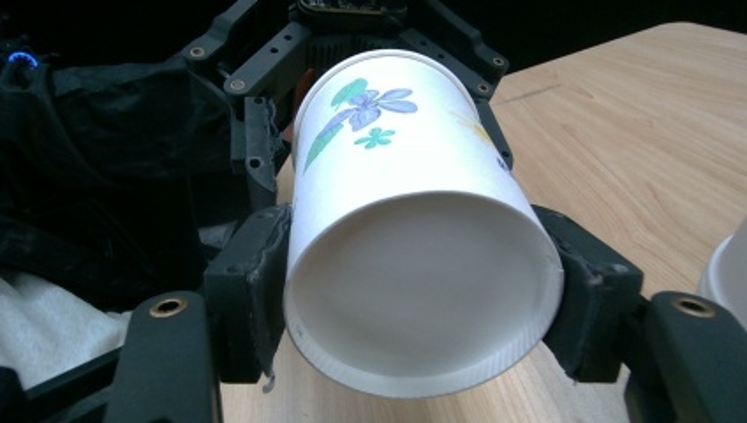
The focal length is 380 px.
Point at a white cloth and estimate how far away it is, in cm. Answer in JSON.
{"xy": [59, 332], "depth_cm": 26.9}
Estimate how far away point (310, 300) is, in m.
0.071
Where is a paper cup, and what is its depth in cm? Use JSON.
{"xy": [423, 288], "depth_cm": 7.2}
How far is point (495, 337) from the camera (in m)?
0.076
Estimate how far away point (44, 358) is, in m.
0.250
